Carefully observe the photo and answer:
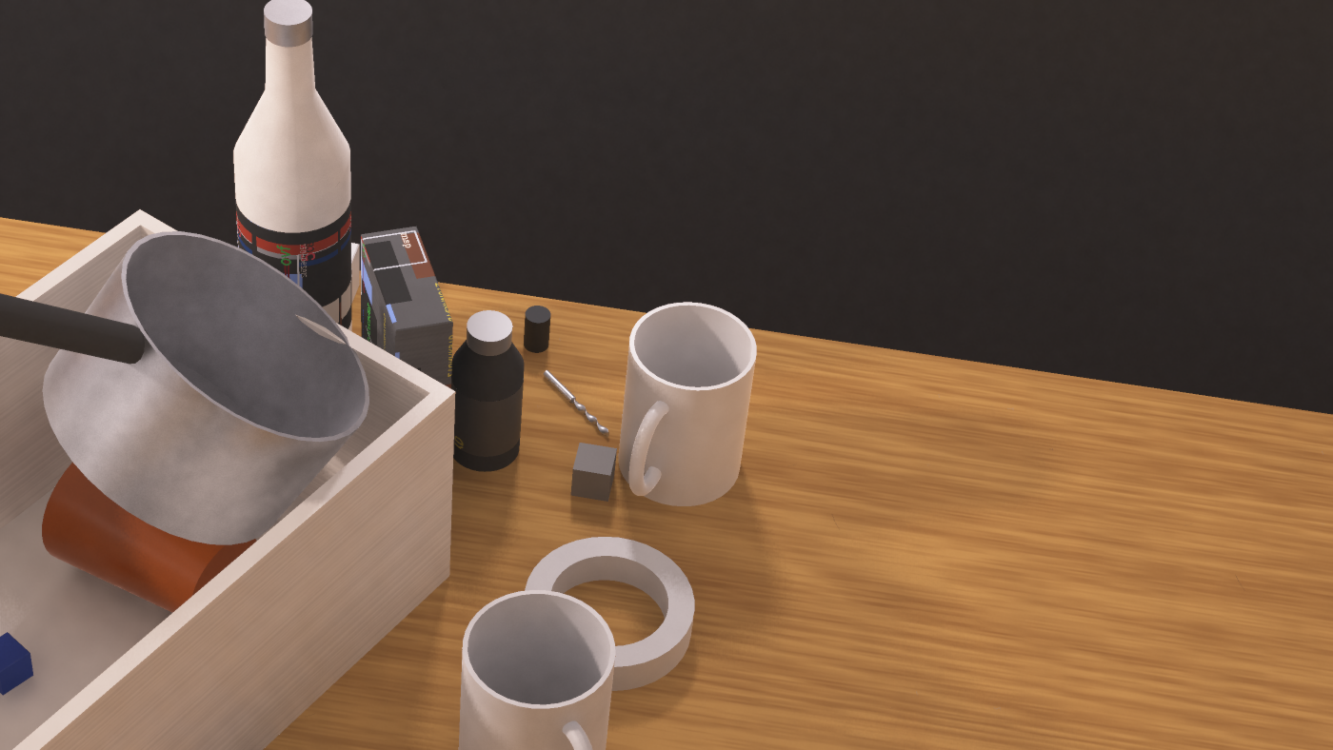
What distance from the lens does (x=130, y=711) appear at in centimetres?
138.4

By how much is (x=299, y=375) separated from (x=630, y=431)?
0.784ft

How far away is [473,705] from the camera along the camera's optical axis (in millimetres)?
1466

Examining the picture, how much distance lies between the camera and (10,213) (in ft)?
7.229

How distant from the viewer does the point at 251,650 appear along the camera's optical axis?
4.821ft

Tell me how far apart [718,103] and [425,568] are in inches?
22.19

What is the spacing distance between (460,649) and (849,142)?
2.036 ft

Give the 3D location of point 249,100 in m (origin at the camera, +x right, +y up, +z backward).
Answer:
(-0.343, 0.226, -2.081)

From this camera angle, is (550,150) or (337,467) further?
(550,150)

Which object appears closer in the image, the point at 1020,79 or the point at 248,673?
the point at 248,673

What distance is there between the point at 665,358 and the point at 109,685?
1.665 ft

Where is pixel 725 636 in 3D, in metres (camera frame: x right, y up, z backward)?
(0.038, -0.169, -1.636)

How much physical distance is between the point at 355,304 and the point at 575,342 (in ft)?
0.533

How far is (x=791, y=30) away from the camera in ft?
6.440

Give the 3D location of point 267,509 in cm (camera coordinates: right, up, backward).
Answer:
(-23.6, -7.9, -149.1)

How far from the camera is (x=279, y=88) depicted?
1.603 m

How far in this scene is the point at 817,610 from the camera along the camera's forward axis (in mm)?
1658

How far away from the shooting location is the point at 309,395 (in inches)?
61.90

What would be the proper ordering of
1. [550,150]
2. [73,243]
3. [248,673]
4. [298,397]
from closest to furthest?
[248,673] → [298,397] → [73,243] → [550,150]

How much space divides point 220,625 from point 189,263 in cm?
24.7

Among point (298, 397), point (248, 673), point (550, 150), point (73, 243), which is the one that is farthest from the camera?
point (550, 150)

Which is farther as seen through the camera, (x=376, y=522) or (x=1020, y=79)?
(x=1020, y=79)

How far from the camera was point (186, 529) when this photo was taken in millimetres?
1471
